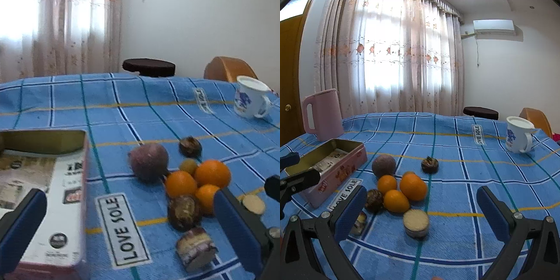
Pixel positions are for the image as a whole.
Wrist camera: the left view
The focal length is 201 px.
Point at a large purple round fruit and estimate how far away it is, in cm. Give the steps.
Position in the image: (149, 161)
Edges: (130, 167), (168, 160)
Span in the image = sqrt((168 - 130)^2 + (167 - 160)^2) = 39 px
True span: about 4.9 cm
Depth = focal length * true span / span in the image = 201 * 4.9 / 39 = 25.3 cm
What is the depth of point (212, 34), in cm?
219.8
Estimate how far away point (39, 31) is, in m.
1.22
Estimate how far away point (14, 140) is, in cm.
27.1
